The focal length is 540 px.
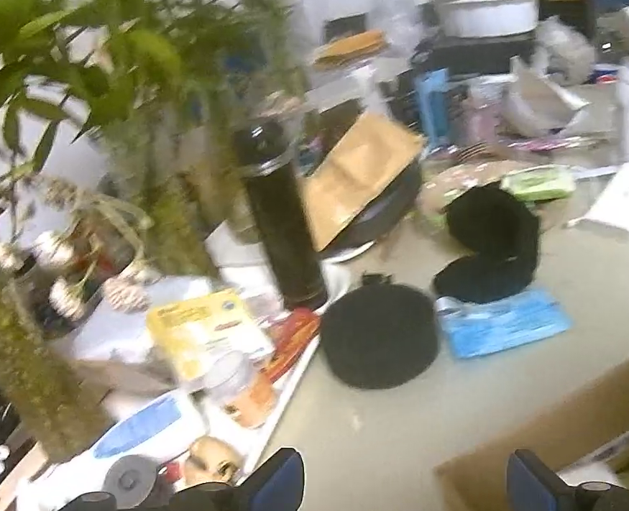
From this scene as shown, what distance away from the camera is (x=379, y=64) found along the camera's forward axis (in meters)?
0.985

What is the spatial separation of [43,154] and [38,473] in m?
0.382

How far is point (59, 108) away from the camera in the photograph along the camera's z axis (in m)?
0.509

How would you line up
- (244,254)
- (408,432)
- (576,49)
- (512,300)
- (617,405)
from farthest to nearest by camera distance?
1. (576,49)
2. (244,254)
3. (512,300)
4. (408,432)
5. (617,405)

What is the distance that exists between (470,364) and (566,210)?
33.5 centimetres

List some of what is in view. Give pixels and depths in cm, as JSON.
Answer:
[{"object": "sock", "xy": [490, 244], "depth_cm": 60.9}, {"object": "beige desk", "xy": [382, 435], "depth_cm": 46.6}, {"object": "pouch", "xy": [379, 338], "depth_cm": 52.5}, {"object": "packet", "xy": [504, 323], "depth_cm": 52.6}]

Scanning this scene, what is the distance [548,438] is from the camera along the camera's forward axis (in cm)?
23.8

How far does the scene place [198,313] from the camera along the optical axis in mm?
575

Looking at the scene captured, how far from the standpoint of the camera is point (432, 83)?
939 millimetres

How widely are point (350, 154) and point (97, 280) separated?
48.8 centimetres

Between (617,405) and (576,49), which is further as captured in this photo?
(576,49)

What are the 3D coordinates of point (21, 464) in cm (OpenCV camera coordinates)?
(-35.7, 22.4, 52.5)

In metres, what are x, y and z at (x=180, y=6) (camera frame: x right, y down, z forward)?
(-0.197, -0.350, 0.675)

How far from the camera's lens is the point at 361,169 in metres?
0.721

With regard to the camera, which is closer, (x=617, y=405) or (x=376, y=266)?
(x=617, y=405)

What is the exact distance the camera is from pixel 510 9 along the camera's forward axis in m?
0.959

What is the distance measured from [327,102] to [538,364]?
0.619 meters

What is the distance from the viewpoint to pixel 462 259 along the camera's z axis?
0.634 m
